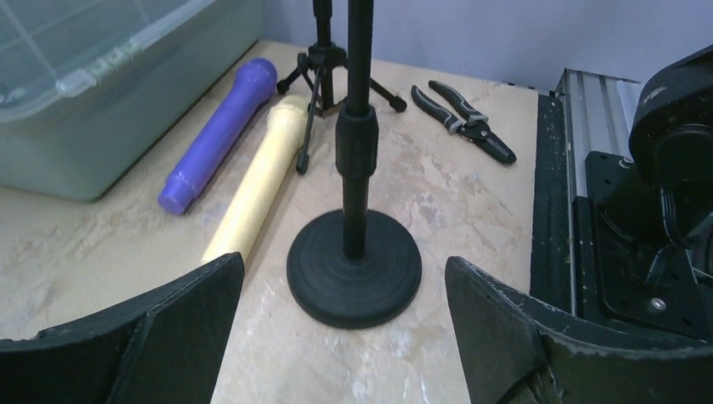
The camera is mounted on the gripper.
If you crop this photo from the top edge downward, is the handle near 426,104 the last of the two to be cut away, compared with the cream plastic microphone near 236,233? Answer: no
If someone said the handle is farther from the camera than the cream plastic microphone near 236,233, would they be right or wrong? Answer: right
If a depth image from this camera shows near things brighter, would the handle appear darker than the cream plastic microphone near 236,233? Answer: yes
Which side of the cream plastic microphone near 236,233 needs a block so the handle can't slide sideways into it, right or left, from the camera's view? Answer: right
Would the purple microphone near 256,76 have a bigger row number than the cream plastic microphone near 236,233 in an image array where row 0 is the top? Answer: no
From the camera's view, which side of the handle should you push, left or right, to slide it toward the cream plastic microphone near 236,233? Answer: right
